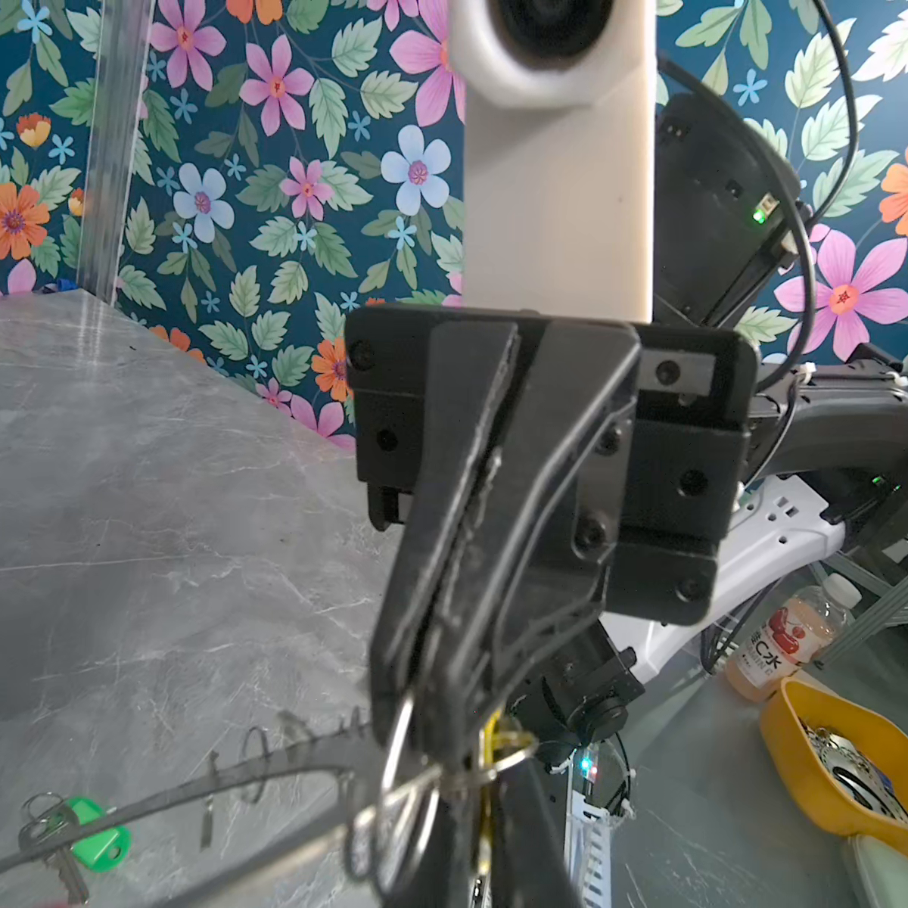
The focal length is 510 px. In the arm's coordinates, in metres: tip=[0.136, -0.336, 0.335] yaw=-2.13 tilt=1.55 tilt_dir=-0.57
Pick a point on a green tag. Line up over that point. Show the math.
Green tag: at (104, 851)
Spot straight below the gripper: (481, 753)
Gap right in the picture ≈ -0.091 m
Gap up in the picture ≈ 0.104 m, ignoring height (the point only appears below the landing spot because of the viewpoint)
Picture right, in the arm's axes = (cos(yaw), sin(yaw)) = (cos(-2.13), sin(-2.13)) = (-0.531, -0.848)
Picture up, in the arm's axes = (-sin(yaw), cos(yaw)) = (0.848, -0.531)
Move = gap right × picture right + gap up × picture up = -0.091 × (-0.531, -0.848) + 0.104 × (0.848, -0.531) = (0.137, 0.022) m
Goal = tip + move = (0.136, -0.336) + (0.137, 0.022) = (0.273, -0.314) m
Length of the move = √(0.137² + 0.022²) = 0.139 m
Lined up before moving (within 0.02 m)? 0.139 ≥ 0.02, so no
